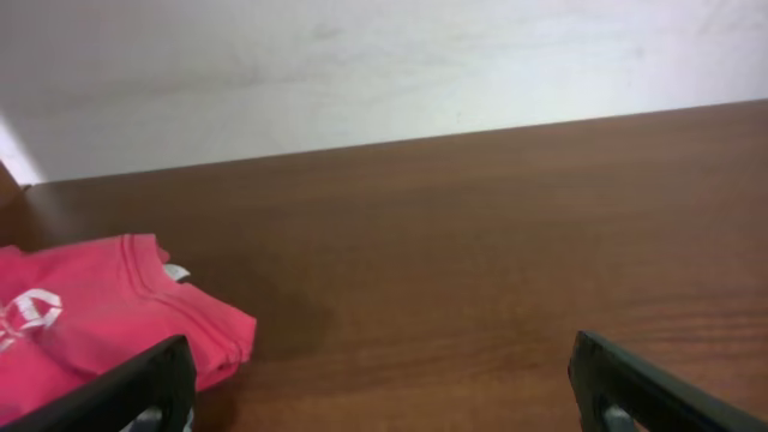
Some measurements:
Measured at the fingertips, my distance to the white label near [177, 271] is 25.7 centimeters.
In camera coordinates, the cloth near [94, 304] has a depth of 26.2 centimeters.
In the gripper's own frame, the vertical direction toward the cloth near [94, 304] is down.
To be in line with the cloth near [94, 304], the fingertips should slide 19.8 centimeters to the left.
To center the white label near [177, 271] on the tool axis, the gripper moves 15.9 centimeters to the left and 9.6 centimeters down.
